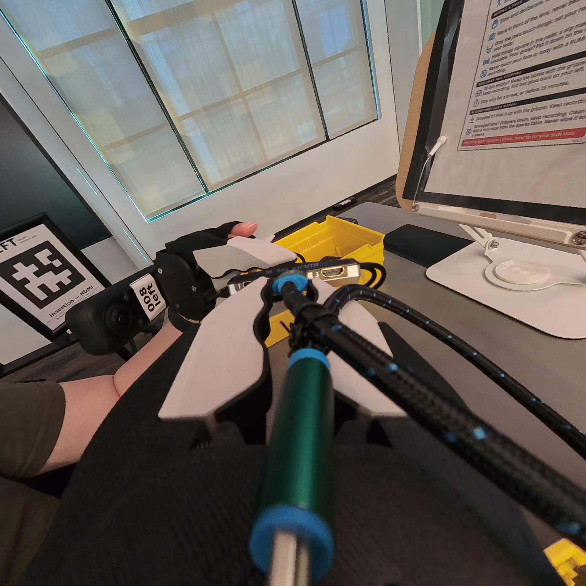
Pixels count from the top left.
pixel (217, 137) to pixel (578, 403) depth separation:
2.3 m
pixel (270, 40) depth estimate:
2.4 m
pixel (282, 6) depth estimate:
2.3 m
proximity winner pixel (264, 160) vs pixel (478, 372):
pixel (478, 372)
distance from camera to pixel (220, 12):
2.2 m
spatial distance pixel (264, 160) to pixel (578, 403):
3.1 m
